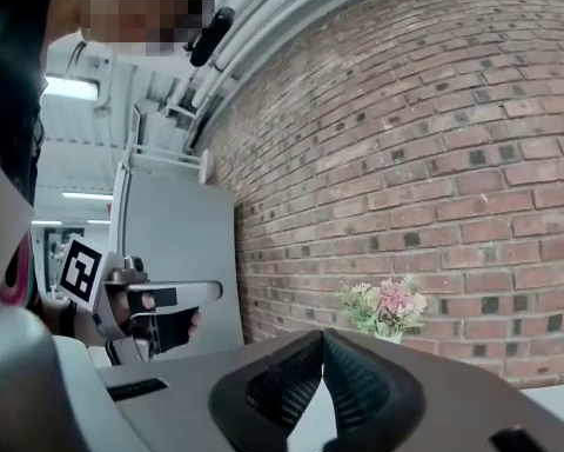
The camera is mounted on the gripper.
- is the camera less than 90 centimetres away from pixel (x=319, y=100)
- yes
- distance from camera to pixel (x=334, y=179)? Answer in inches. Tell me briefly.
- The camera is separated from pixel (x=334, y=179) by 22.8 inches.
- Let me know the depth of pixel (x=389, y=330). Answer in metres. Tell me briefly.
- Along the camera's viewing axis, pixel (x=389, y=330) is 0.288 metres out.
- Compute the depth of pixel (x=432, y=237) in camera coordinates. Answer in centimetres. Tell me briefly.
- From the viewpoint of this photo, pixel (x=432, y=237) is 33.4 centimetres away.
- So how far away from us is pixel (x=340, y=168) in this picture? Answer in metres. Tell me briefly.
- Measured from the camera, pixel (x=340, y=168) is 0.565 metres away.
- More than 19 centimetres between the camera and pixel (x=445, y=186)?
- yes
